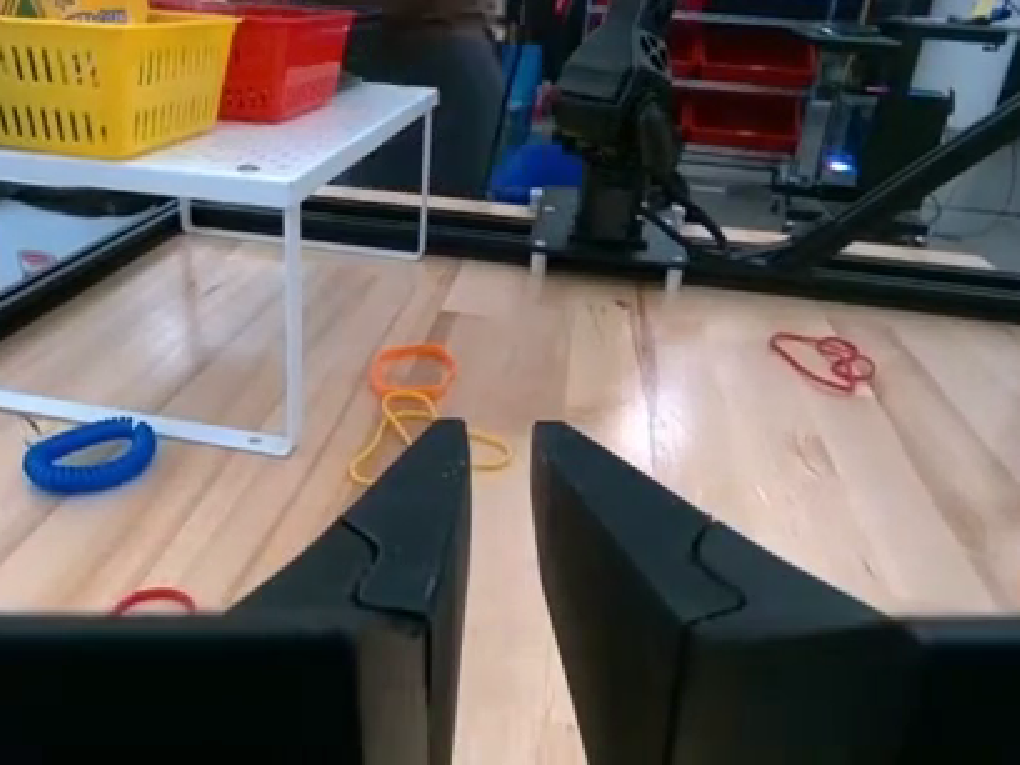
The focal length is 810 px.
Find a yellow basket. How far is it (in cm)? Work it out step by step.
Location: (81, 88)
Endpoints: (22, 148), (27, 19)
Apparent size = √((27 − 22)² + (148 − 19)²) = 129 px
True size ≈ 5.6 cm
Distance from the camera = focal length × true size / apparent size = 810 × 5.6 / 129 = 35.2 cm
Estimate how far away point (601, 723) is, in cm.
7.8
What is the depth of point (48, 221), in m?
1.807
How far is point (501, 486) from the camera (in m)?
0.380
